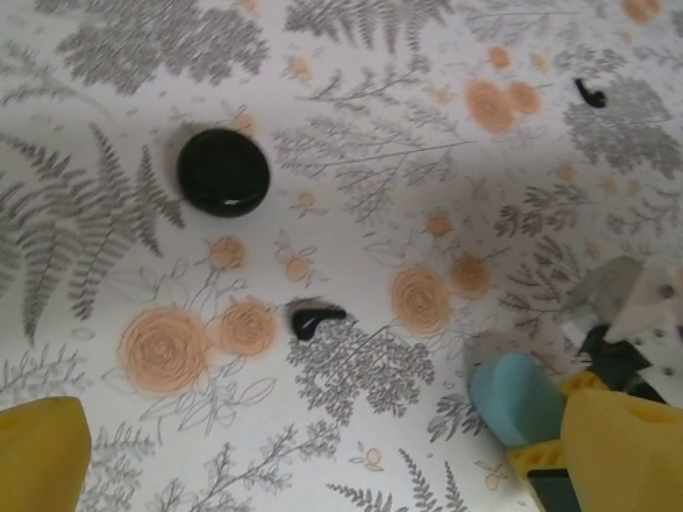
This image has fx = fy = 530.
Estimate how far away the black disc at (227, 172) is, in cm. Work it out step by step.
Physical span ≈ 4.7 cm
Endpoints: (177, 172), (270, 172)
Apparent span = 270 − 177 = 93 px
Distance from the camera = focal length × physical span / apparent span = 530 × 4.7 / 93 = 26.8 cm
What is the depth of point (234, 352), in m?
0.258
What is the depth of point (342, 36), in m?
0.366
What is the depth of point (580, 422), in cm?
8.2
